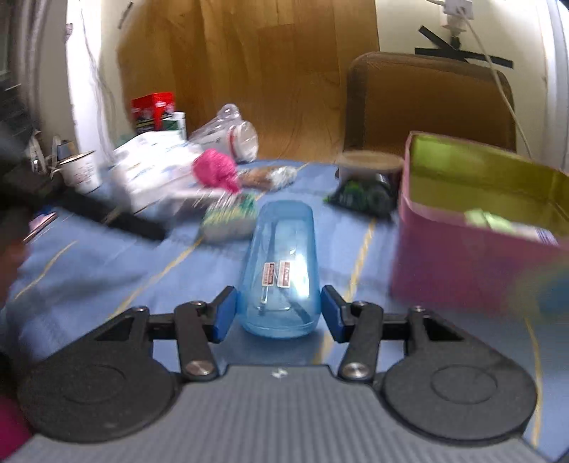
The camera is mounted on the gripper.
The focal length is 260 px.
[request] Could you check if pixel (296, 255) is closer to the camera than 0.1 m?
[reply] No.
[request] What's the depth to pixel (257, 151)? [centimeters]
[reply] It's 58.1 cm away.
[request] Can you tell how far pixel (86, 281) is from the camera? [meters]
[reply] The camera is 0.213 m from pixel (86, 281).
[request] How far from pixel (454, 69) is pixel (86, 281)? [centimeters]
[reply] About 65.6 cm.
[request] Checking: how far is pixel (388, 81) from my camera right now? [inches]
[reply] The depth is 16.5 in.
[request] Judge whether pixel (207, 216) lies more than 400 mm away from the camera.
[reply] No.
